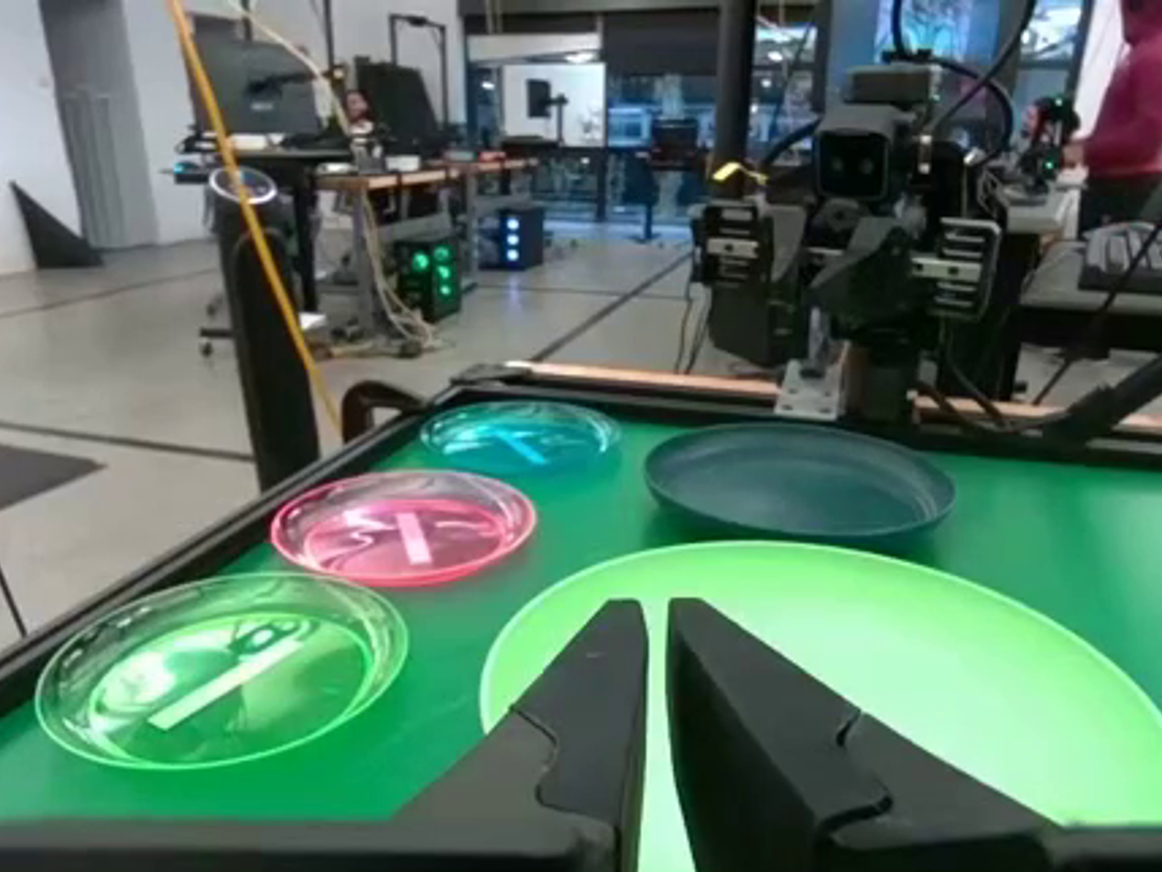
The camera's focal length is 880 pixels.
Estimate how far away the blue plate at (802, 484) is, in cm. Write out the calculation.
Real span: about 19.5 cm
Opposite edges: (646, 469), (954, 498)
Span in pixels = sqrt((954 - 646)^2 + (498 - 469)^2) = 309 px
Depth = focal length * real span / span in pixels = 880 * 19.5 / 309 = 55.5 cm
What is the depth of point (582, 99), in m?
5.427
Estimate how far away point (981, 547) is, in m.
0.530
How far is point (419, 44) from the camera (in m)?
5.346
